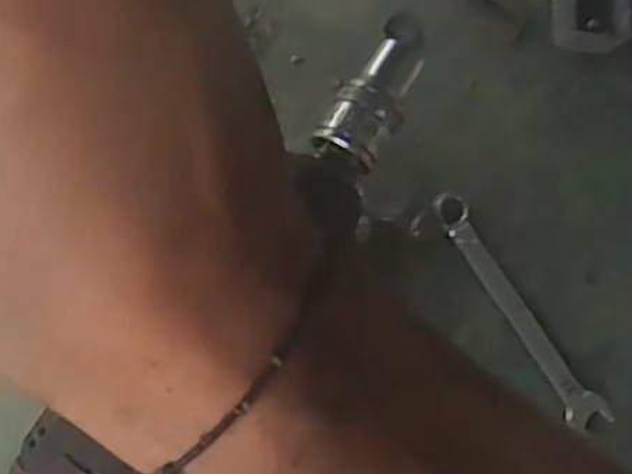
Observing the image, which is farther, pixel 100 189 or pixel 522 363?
pixel 522 363

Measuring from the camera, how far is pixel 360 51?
0.509 meters

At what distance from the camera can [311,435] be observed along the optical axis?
13.3 centimetres

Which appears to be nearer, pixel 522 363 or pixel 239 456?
pixel 239 456

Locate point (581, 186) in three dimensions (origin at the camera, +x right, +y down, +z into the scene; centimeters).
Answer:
(16.0, -3.0, 54.2)

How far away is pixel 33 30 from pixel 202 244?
0.124 ft

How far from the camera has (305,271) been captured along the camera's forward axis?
0.472 ft

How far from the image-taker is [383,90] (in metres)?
0.266

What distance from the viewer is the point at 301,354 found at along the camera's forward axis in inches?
5.34

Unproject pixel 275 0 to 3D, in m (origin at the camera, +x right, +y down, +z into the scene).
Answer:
(-0.025, -0.138, 0.499)

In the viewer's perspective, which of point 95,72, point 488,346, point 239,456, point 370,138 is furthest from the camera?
point 488,346

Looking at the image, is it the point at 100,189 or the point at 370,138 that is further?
the point at 370,138

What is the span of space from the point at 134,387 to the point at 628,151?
0.479 metres

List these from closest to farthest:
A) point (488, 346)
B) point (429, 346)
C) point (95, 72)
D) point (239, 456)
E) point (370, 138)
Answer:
point (95, 72)
point (239, 456)
point (429, 346)
point (370, 138)
point (488, 346)

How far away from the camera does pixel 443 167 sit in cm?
50.9

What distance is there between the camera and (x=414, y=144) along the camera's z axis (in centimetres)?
50.5

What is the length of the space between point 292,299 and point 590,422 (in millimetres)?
429

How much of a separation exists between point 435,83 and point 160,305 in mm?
420

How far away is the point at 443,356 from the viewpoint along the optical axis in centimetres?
16.6

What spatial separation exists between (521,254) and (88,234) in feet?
1.479

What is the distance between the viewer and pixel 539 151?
53.6cm

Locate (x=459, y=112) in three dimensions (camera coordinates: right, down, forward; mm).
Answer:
(83, -74, 518)
